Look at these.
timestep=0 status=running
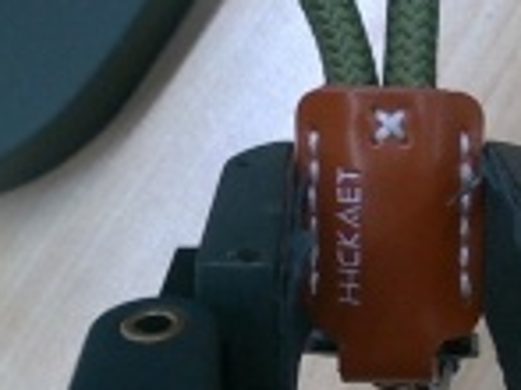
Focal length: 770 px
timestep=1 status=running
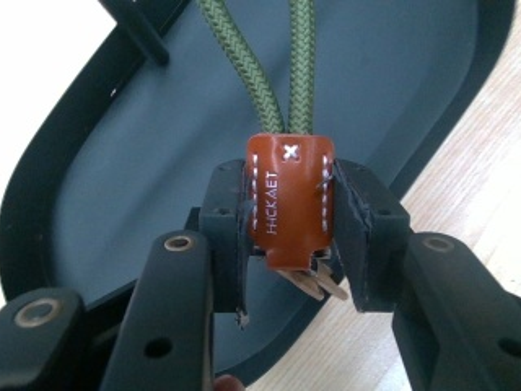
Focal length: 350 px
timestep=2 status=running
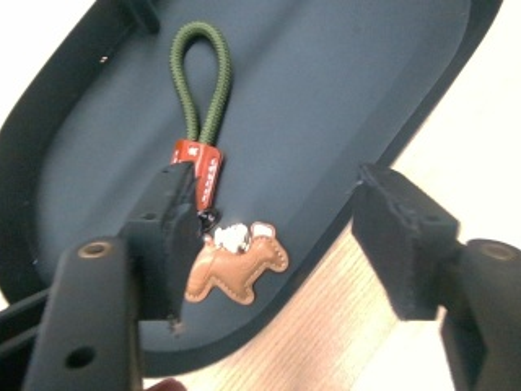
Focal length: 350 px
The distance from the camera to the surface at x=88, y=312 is 2.3 inches.
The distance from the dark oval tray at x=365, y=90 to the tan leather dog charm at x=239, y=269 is 4.5 inches.
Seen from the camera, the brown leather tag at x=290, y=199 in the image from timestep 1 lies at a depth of 3.7 inches.
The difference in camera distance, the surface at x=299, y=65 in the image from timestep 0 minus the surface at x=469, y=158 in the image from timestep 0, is 5.6 inches.
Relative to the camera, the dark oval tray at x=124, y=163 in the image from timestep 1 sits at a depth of 7.6 inches.
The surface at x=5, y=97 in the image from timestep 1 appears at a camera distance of 7.9 inches.
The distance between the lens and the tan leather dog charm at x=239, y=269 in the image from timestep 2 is 6.9 inches.
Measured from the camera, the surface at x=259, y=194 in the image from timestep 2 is 7.2 inches away.
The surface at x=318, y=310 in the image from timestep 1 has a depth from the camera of 7.0 inches.
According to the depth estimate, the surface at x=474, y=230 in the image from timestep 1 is 7.1 inches from the camera.
